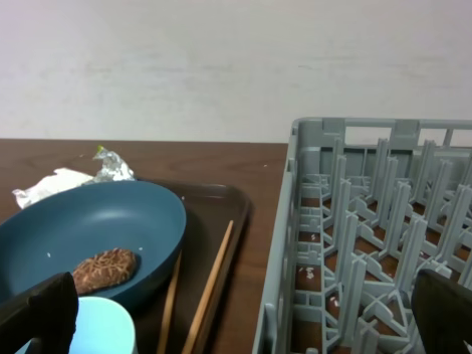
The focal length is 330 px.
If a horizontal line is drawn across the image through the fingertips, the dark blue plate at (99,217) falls above it.
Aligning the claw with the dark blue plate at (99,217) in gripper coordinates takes 184 millimeters left and 140 millimeters down.
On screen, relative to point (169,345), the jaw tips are higher.
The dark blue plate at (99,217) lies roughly 359 millimeters from the fingertips.
